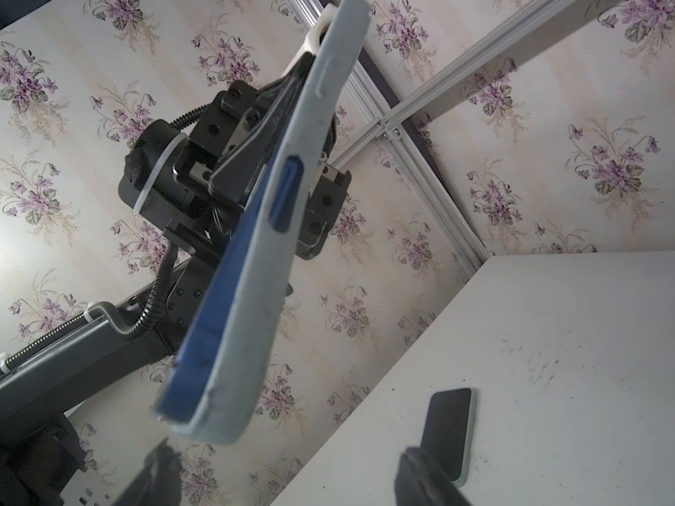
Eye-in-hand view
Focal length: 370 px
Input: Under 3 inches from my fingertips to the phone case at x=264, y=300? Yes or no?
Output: Yes
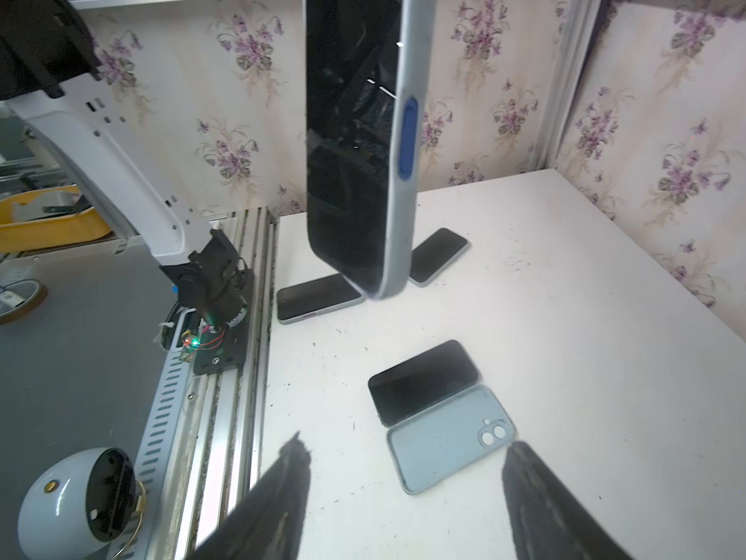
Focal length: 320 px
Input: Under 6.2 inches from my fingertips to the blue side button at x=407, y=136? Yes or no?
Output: Yes
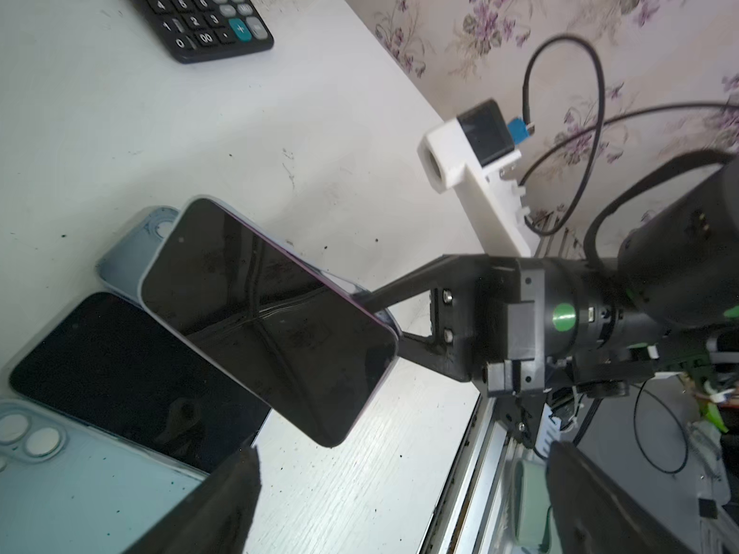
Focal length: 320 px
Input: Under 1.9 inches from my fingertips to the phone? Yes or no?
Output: No
